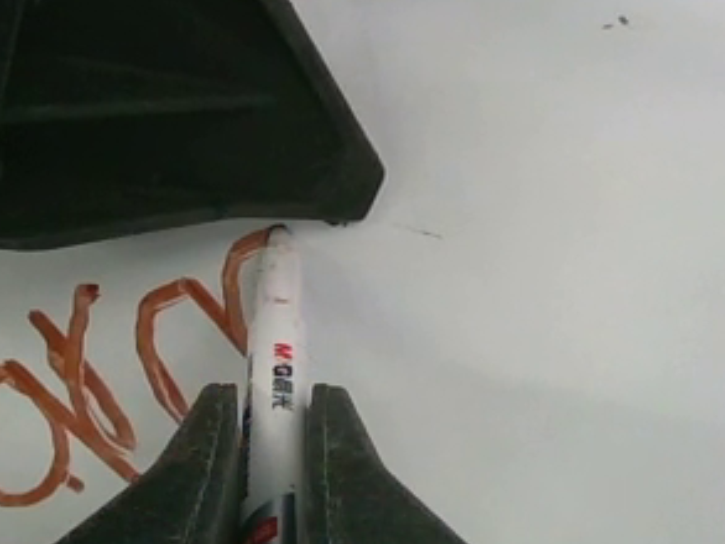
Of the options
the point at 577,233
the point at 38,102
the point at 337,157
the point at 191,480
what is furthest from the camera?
the point at 577,233

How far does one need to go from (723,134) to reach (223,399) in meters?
0.120

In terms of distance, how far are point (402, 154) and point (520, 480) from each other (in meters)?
0.077

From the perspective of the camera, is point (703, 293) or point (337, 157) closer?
point (337, 157)

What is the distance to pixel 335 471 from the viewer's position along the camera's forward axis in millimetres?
105

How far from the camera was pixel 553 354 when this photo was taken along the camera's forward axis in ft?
0.671

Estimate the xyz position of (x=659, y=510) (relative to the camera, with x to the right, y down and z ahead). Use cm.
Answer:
(6.6, 5.3, 21.9)

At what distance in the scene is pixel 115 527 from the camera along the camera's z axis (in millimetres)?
89

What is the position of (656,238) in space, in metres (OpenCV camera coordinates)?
(0.060, -0.007, 0.201)

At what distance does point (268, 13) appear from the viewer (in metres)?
0.147

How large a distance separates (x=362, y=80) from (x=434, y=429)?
0.243 ft

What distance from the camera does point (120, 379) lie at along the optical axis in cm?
19.1

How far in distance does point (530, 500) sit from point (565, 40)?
3.84 inches

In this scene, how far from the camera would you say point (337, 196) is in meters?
0.181

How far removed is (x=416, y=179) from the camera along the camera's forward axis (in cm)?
19.0

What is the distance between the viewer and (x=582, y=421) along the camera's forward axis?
210mm

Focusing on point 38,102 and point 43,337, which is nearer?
point 38,102
